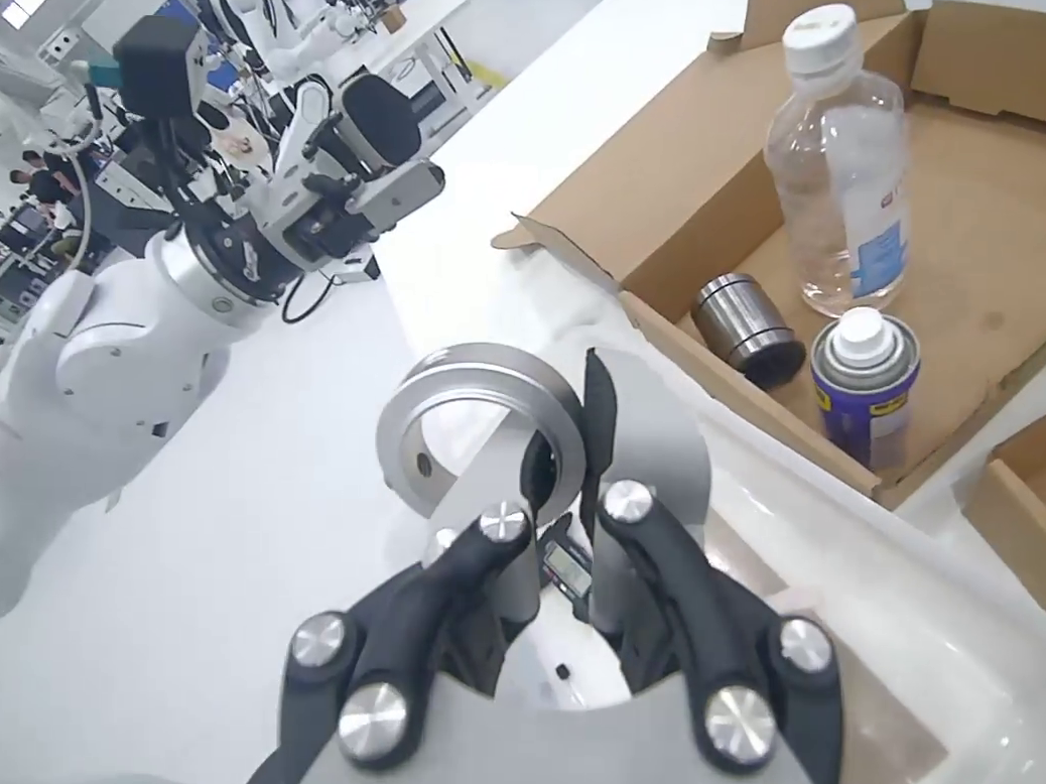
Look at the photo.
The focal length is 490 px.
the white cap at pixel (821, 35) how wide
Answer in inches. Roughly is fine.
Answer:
That'd be about 1 inch.
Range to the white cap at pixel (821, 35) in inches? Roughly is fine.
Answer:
Looks like 8 inches.
